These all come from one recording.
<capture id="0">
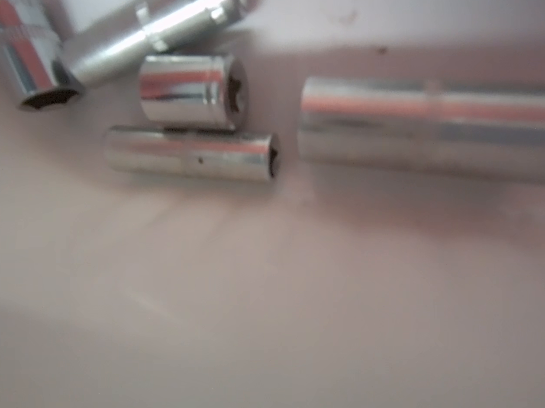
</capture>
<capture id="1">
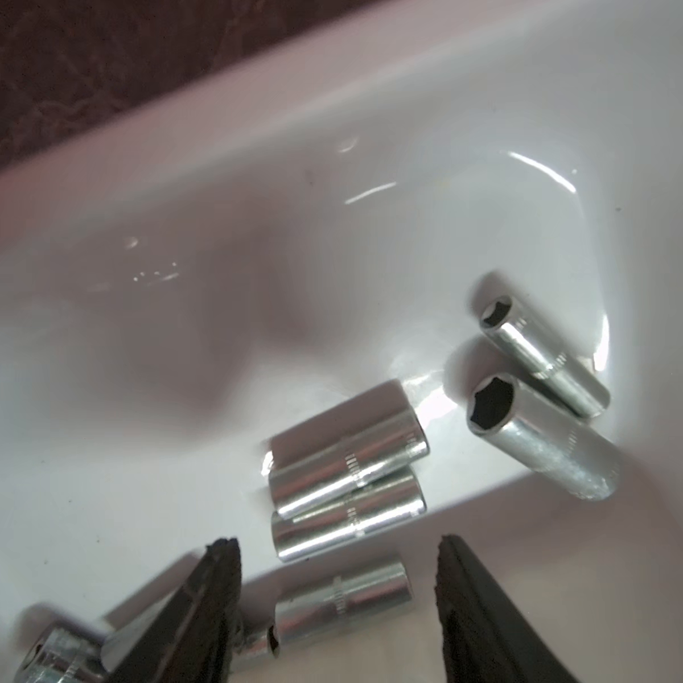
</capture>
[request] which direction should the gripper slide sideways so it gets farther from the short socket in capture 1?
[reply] Left.
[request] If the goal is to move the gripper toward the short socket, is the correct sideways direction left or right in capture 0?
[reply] Left.
